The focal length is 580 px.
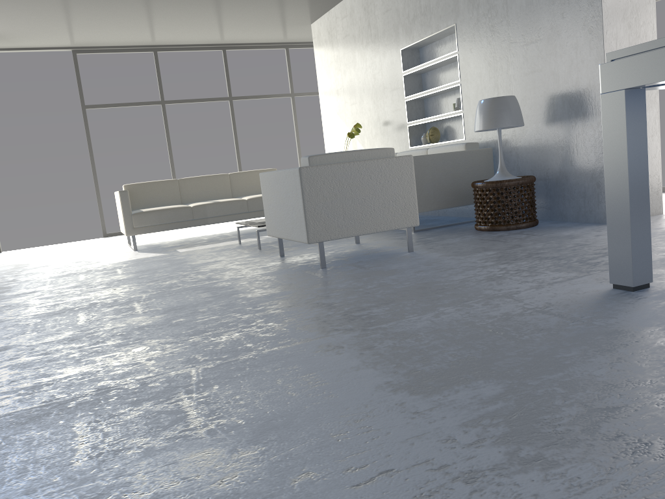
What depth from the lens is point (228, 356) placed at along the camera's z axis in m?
1.87

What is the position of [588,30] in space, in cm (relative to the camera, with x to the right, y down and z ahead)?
(165, -142, 372)

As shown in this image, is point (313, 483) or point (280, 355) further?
point (280, 355)

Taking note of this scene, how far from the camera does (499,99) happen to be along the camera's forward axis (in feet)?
13.1

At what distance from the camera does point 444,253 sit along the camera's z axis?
3.40m

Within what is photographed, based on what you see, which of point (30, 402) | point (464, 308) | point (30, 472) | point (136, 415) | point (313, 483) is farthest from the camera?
point (464, 308)

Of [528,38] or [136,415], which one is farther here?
[528,38]

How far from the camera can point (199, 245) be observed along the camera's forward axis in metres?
5.38

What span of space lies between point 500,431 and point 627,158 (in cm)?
129

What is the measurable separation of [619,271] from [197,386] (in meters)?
1.55

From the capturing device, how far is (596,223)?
3.90 m

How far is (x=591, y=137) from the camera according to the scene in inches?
151

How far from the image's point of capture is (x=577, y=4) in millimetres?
3771

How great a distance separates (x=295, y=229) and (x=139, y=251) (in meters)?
2.60

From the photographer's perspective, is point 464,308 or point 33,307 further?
point 33,307

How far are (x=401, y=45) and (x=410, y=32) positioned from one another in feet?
0.66

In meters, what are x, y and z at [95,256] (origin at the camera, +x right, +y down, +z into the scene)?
(-2.24, 0.07, 5.45)

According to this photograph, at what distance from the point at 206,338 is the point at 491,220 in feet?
8.48

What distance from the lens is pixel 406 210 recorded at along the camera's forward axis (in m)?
3.51

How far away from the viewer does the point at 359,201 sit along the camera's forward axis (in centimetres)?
338

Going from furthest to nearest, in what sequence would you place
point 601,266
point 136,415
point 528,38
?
point 528,38 → point 601,266 → point 136,415

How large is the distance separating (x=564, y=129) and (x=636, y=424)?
3.30 m

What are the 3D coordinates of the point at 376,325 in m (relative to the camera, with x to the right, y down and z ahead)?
(0.16, 0.27, 2.03)
